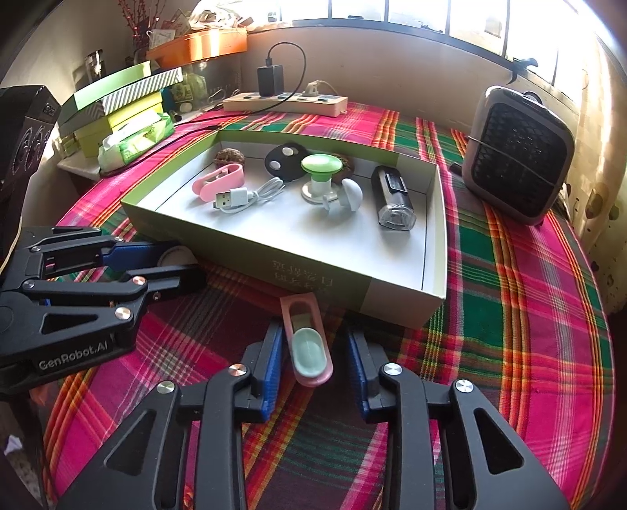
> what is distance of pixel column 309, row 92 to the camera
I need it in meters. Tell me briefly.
In camera coordinates, pixel column 309, row 92 has a depth of 0.371 meters.
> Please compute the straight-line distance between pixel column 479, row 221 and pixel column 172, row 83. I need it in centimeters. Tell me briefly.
The distance separating pixel column 479, row 221 and pixel column 172, row 83 is roughly 61.2 centimeters.
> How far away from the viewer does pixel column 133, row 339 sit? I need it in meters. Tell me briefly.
Relative to the camera, pixel column 133, row 339 sits at a depth of 0.076 meters.
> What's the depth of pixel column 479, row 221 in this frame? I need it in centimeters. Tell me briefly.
Pixel column 479, row 221 lies at roughly 19.1 centimeters from the camera.
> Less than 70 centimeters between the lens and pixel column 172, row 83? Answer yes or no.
Yes.
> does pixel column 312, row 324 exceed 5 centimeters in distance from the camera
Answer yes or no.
Yes.
